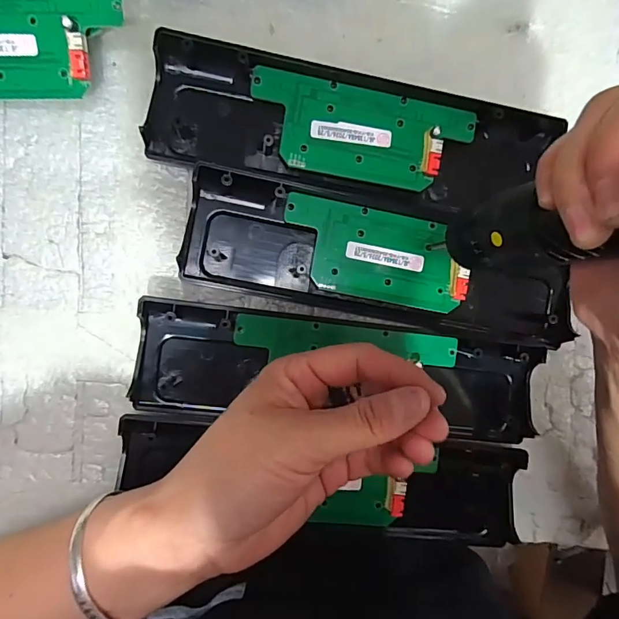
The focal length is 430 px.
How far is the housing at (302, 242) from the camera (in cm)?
26.9
